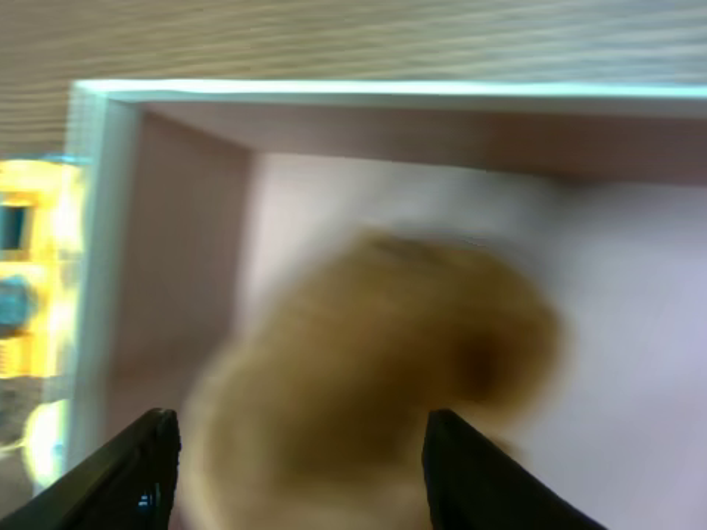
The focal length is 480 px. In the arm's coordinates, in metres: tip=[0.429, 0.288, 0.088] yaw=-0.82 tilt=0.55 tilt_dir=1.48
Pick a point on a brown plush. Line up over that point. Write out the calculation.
Brown plush: pixel (413, 330)
Spot straight below the gripper: (386, 351)
Gap right in the picture ≈ 0.009 m
Gap up in the picture ≈ 0.008 m
Picture right, in the arm's axes = (cos(yaw), sin(yaw)) = (cos(-0.82), sin(-0.82)) = (0.682, -0.731)
Picture up, in the arm's axes = (-sin(yaw), cos(yaw)) = (0.731, 0.682)
Move = gap right * picture right + gap up * picture up = 0.009 * (0.682, -0.731) + 0.008 * (0.731, 0.682) = (0.012, -0.001) m
Goal = tip + move = (0.429, 0.288) + (0.012, -0.001) = (0.441, 0.287) m
Length of the move = sqrt(0.012^2 + (-0.001)^2) = 0.012 m
Already lined up (within 0.02 m)? 0.012 < 0.02, so yes
